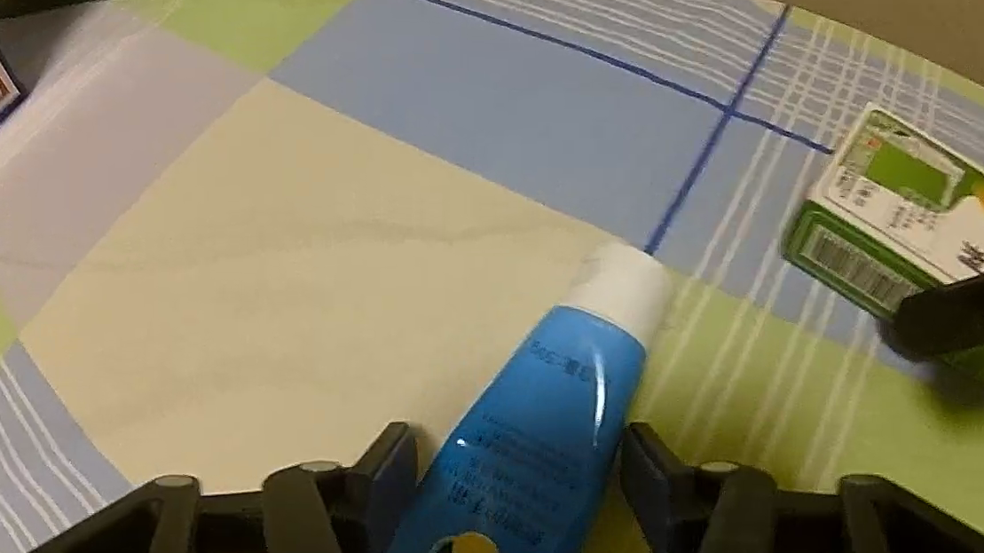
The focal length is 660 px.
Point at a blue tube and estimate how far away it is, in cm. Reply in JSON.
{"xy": [530, 424], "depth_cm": 14.8}
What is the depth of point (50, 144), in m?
0.240
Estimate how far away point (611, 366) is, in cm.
15.4
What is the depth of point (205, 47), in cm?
26.6
